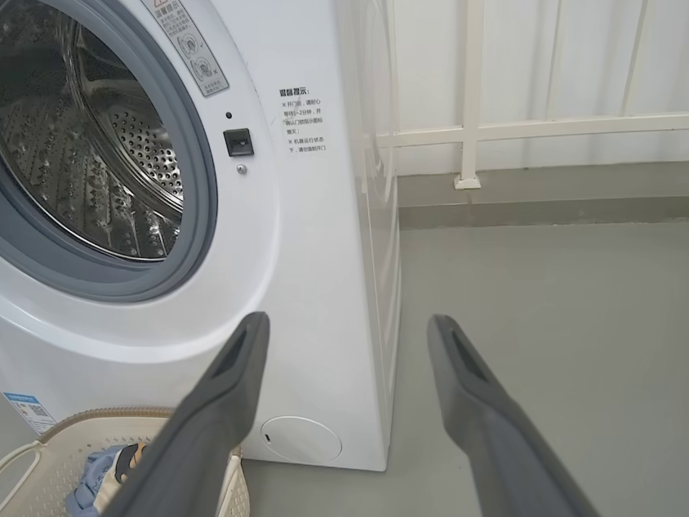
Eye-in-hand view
The white washing machine located at x=312, y=292 — depth? Measure in centimetres. Digits only. 37.4
Looking at this photo, what's the depth of the white railing located at x=589, y=121? Measure in centimetres. Digits only. 100.6
distance from camera to pixel x=482, y=40? Measure in centimetres. Digits only. 94.5
